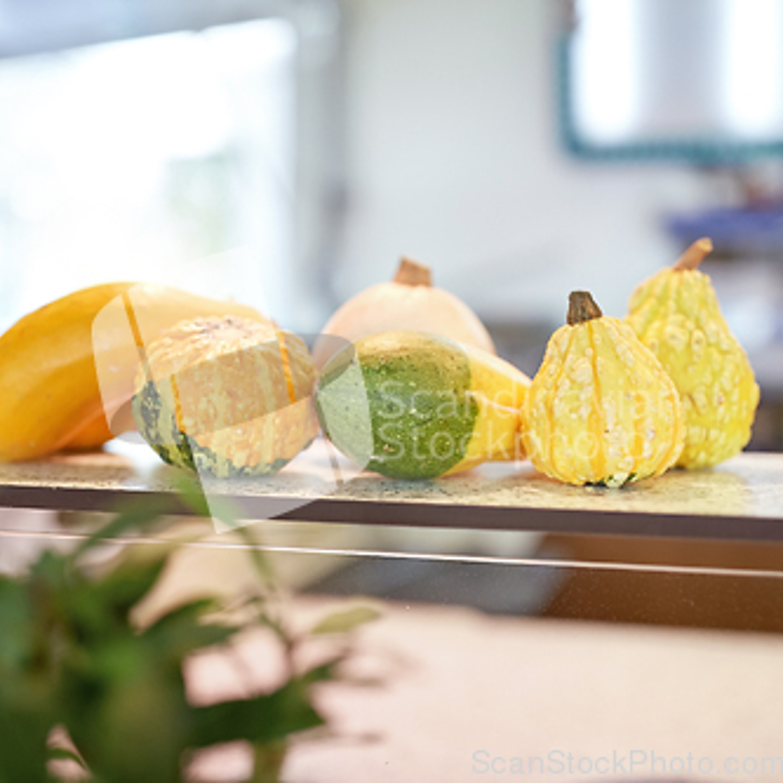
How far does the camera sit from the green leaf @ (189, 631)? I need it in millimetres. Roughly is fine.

411

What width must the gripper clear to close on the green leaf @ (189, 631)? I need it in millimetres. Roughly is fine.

17

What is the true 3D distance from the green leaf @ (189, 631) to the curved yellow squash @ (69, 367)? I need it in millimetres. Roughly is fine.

226

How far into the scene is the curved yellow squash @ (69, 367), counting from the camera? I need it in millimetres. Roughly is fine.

588

